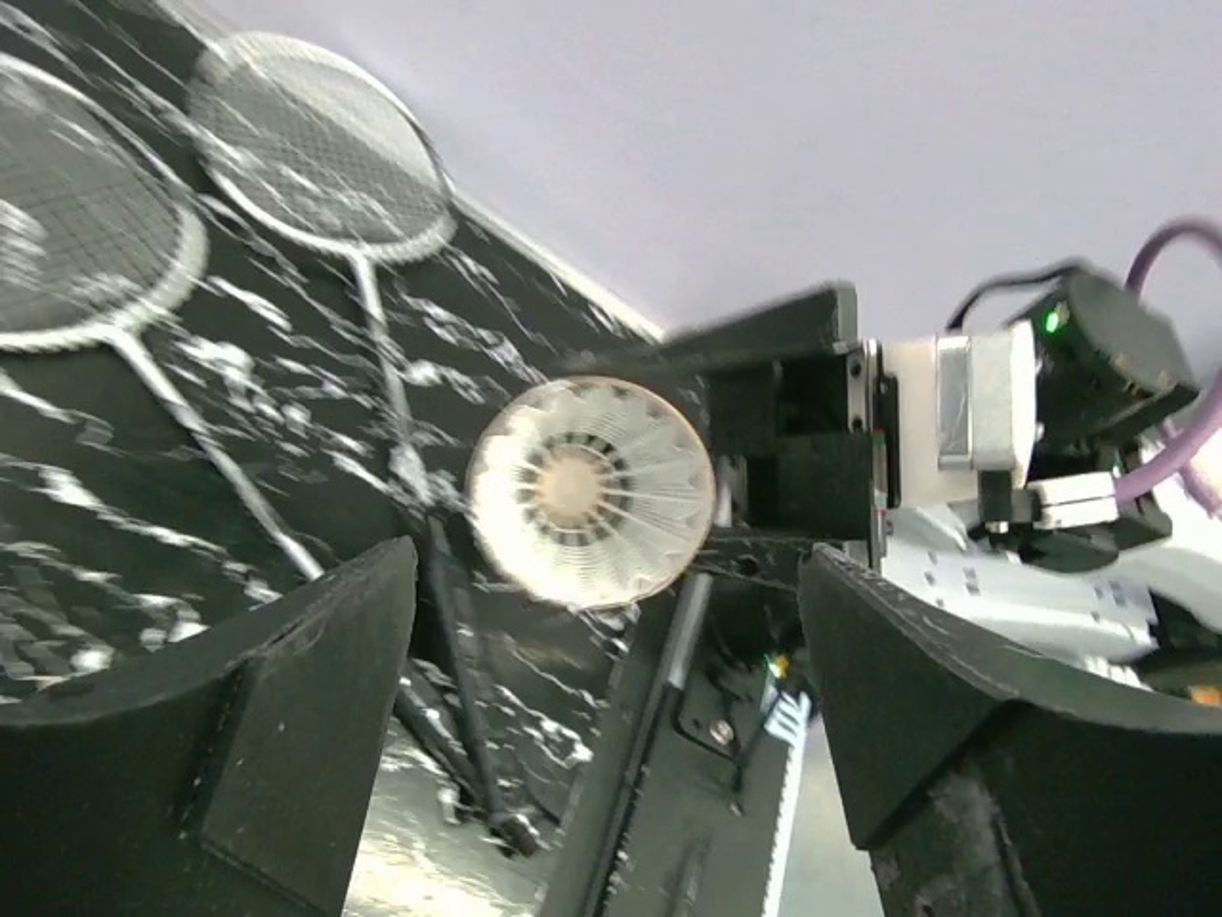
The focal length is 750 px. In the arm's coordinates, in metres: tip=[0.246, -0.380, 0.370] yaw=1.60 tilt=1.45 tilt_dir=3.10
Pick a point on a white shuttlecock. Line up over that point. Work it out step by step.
White shuttlecock: pixel (592, 495)
Where the gripper would land: (304, 799)
Gap right in the picture ≈ 0.028 m
Gap up in the picture ≈ 0.054 m
Picture right, in the arm's axes = (cos(yaw), sin(yaw)) = (cos(1.60), sin(1.60)) = (-0.029, 1.000)
Picture up, in the arm's axes = (-sin(yaw), cos(yaw)) = (-1.000, -0.029)
Move = gap right * picture right + gap up * picture up = 0.028 * (-0.029, 1.000) + 0.054 * (-1.000, -0.029) = (-0.055, 0.026) m
Target = tip + move = (0.246, -0.380) + (-0.055, 0.026) = (0.191, -0.354) m
Length of the move = sqrt((-0.055)^2 + 0.026^2) = 0.061 m
Lined up to begin with (within 0.02 m)? 0.061 >= 0.02, so no
